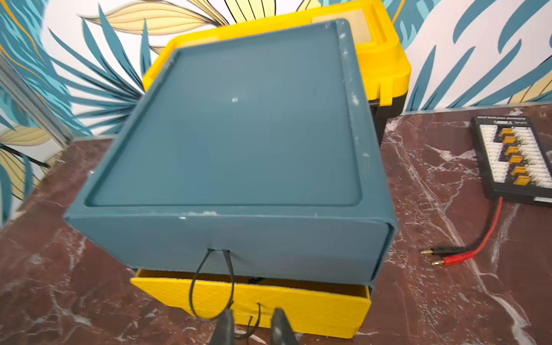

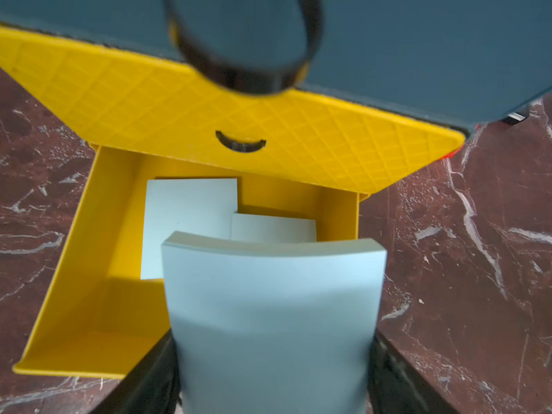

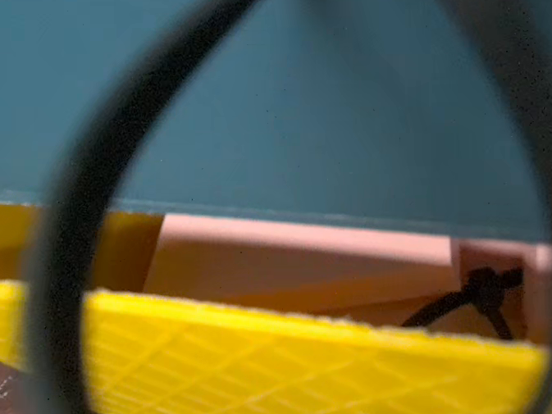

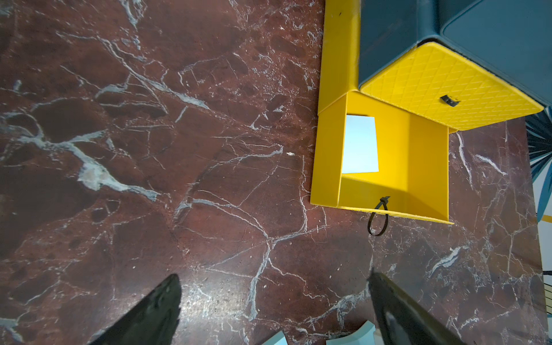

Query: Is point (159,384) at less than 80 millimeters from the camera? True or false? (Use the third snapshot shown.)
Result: False.
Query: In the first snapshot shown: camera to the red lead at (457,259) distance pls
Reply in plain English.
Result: About 318 millimeters.
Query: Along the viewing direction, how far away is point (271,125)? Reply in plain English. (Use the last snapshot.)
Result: Around 249 millimeters.
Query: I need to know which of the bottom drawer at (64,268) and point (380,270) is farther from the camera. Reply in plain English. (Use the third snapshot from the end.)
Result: The bottom drawer at (64,268) is the more distant one.
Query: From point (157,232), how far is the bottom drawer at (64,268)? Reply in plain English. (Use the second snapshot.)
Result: Just about 62 millimeters.
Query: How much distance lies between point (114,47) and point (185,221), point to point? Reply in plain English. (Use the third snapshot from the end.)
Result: It's about 134 millimeters.
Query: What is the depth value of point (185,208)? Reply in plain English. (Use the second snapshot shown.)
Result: The camera is 195 millimeters from point (185,208).
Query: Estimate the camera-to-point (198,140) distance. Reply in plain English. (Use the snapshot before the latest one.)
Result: That's 69 millimeters.
